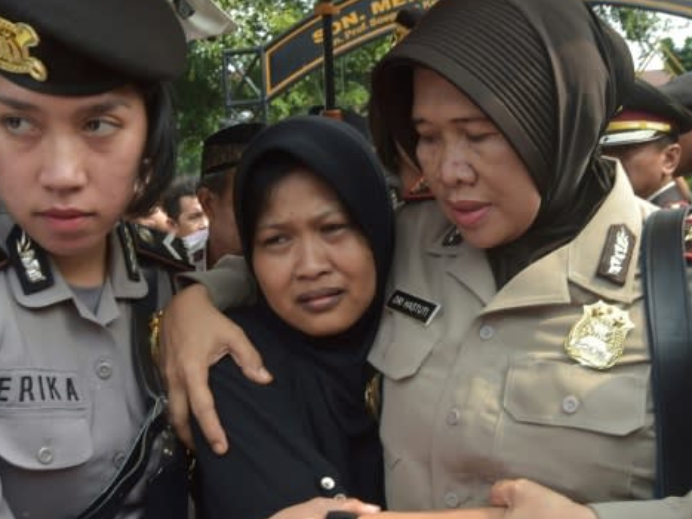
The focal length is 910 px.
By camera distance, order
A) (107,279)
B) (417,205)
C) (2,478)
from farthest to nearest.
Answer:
(417,205)
(107,279)
(2,478)

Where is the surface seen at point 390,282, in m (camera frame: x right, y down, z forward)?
(0.09, 0.05, 1.78)

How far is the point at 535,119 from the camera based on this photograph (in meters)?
1.53

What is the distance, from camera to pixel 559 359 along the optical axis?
4.83 feet

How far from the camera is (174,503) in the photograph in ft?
5.16

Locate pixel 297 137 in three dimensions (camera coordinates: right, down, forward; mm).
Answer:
(-92, -229, 1717)

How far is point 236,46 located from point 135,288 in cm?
1053

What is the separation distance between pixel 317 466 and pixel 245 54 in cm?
919

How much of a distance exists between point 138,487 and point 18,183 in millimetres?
530

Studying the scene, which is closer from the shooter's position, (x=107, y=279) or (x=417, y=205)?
(x=107, y=279)

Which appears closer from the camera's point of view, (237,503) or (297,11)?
(237,503)

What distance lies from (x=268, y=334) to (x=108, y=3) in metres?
0.67

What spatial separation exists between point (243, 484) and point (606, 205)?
0.79 m

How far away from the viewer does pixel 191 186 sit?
835 cm

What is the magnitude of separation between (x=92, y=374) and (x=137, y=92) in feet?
1.54

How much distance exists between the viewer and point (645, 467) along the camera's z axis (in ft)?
4.62

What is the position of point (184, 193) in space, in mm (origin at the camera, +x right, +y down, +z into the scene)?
(-1372, -558, 7702)

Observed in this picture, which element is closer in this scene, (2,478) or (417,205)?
(2,478)

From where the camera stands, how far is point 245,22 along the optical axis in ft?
35.9

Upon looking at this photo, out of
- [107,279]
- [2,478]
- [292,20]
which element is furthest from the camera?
[292,20]

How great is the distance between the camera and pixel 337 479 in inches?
60.3

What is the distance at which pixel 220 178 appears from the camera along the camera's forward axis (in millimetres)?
3933

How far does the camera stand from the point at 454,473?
1501 mm
